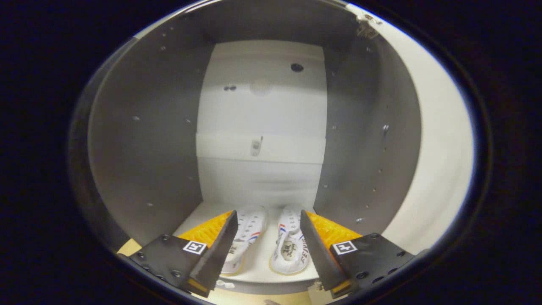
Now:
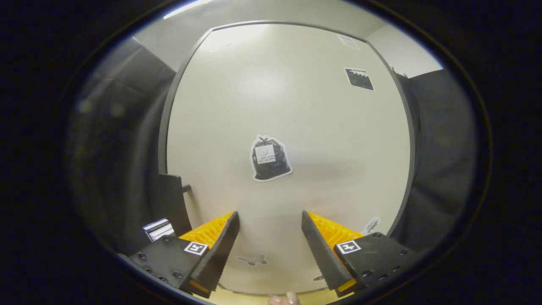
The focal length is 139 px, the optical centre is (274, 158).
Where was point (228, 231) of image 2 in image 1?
on the gripper
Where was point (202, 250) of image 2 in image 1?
on the gripper
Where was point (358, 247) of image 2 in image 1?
on the gripper
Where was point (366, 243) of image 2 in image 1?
on the gripper
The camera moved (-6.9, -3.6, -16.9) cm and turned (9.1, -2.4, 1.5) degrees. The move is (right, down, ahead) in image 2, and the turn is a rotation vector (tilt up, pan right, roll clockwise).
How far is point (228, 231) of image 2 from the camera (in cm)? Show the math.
Match in image 1: it moves with the camera, so can't triangulate
Estimated depth: about 10.8 cm
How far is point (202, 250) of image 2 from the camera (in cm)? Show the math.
Match in image 1: it moves with the camera, so can't triangulate
Estimated depth: about 6.1 cm
